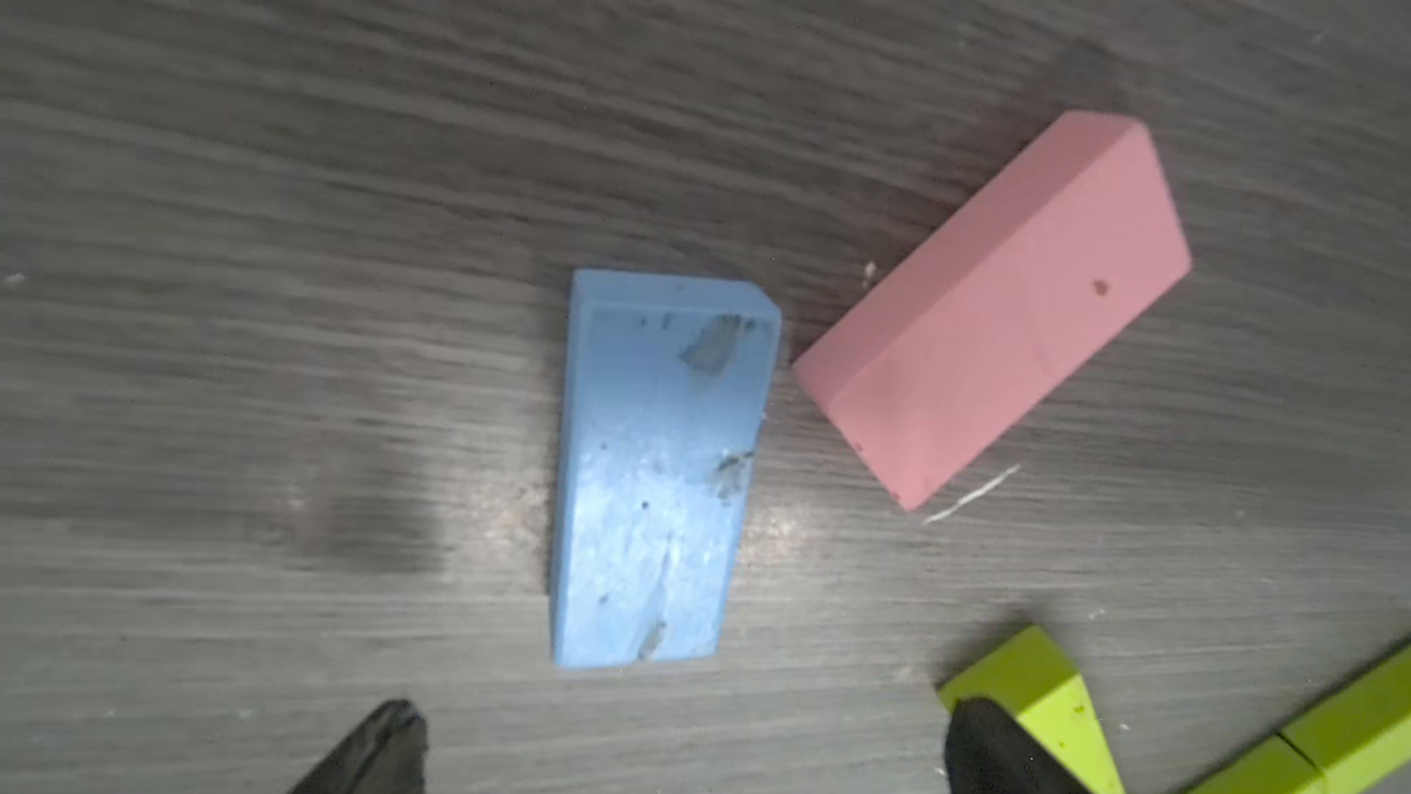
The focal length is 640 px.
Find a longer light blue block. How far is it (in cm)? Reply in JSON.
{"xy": [673, 344], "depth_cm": 8.5}
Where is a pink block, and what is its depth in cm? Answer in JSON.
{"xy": [1052, 260], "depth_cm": 9.2}
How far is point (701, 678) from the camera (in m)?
0.135
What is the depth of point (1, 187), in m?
0.075
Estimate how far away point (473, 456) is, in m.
0.101
